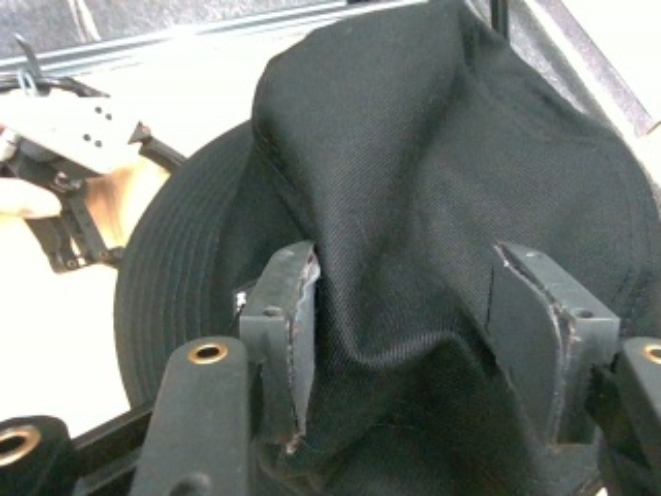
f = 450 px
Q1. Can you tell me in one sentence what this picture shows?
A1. A robot gripper's two dark jaws are held open over a black fabric hat lying on a pale surface.

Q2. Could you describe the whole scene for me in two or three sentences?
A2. A crumpled black hat with a stitched brim fills most of the view, with a gripper's open jaws reaching over it from the bottom. On the left, part of another mechanical device with black and white parts is visible, along with what looks like someone's fingers. The surface underneath is pale and brightly lit, with a metallic-looking edge along the top.

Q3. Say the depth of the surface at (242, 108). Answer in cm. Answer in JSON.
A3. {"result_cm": 46.4}

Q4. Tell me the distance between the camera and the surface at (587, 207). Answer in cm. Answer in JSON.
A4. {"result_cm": 13.8}

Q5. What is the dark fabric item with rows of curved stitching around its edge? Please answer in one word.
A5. Hat

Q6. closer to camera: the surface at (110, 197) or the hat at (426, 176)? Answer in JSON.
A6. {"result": "hat at (426, 176)"}

